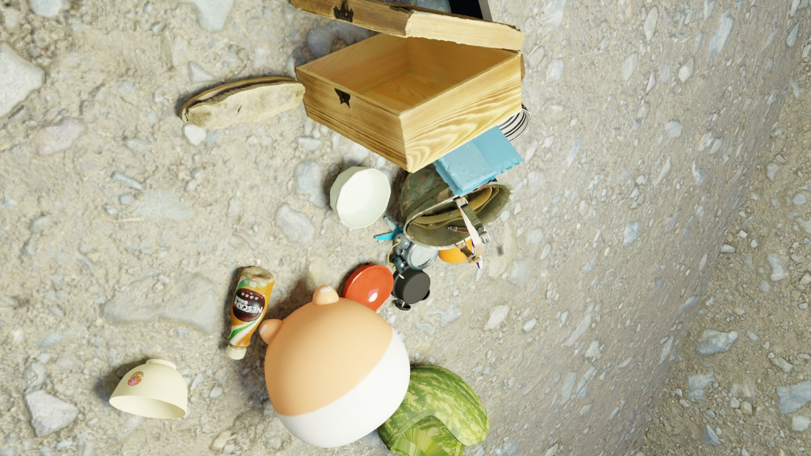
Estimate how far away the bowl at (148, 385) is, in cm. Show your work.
Opposite edges: (109, 399), (187, 399)
Real size across the line of sight: about 12.8 cm
Size in pixels = 187 - 109 = 78 px
Focal length: about 580 px
Depth = focal length * real size / size in pixels = 580 * 12.8 / 78 = 95.2 cm
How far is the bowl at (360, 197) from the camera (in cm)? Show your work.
Opposite edges: (360, 166), (360, 228)
Real size across the line of sight: about 11.3 cm
Size in pixels = 228 - 166 = 62 px
Depth = focal length * real size / size in pixels = 580 * 11.3 / 62 = 105.7 cm
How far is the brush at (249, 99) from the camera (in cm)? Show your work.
Opposite edges: (179, 114), (304, 89)
Real size across the line of sight: about 19.1 cm
Size in pixels = sqrt((304 - 179)^2 + (114 - 89)^2) = 127 px
Depth = focal length * real size / size in pixels = 580 * 19.1 / 127 = 87.2 cm
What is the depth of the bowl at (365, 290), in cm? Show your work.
Opposite edges: (349, 276), (390, 294)
Real size across the line of sight: about 9.3 cm
Size in pixels = sqrt((390 - 349)^2 + (294 - 276)^2) = 45 px
Depth = focal length * real size / size in pixels = 580 * 9.3 / 45 = 119.9 cm
